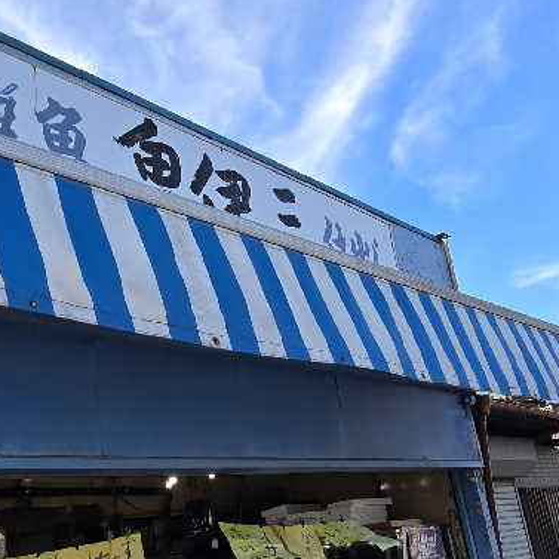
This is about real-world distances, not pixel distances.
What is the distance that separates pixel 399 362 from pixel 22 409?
9.48 feet

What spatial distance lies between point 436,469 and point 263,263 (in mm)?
4116

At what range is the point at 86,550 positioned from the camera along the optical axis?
607 cm

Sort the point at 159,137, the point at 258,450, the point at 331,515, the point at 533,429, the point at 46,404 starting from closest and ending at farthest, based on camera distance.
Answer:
the point at 46,404, the point at 258,450, the point at 159,137, the point at 331,515, the point at 533,429

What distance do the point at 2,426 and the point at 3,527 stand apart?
18.9 feet

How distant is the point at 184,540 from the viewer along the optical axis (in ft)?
27.9

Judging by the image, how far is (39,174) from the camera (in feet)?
11.3

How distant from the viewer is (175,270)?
373 centimetres

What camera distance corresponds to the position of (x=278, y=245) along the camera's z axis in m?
4.68

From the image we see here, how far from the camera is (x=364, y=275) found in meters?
5.41

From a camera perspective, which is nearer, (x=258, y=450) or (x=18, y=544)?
(x=258, y=450)

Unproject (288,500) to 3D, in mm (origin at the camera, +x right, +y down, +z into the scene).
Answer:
(131, 3382, 9291)

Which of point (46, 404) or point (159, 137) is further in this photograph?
point (159, 137)

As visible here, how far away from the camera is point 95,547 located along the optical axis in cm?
614

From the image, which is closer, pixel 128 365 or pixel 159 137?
pixel 128 365

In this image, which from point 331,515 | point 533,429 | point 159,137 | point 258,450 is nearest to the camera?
point 258,450

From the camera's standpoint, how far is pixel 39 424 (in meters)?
3.46

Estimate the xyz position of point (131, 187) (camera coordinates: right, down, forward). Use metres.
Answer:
(-0.94, -0.57, 3.94)

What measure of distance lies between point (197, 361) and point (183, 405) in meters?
0.38

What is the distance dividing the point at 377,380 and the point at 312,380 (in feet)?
3.43

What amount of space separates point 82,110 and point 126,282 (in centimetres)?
248

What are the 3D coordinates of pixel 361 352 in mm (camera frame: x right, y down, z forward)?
(569, 544, 4637)

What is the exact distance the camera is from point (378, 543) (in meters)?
6.56
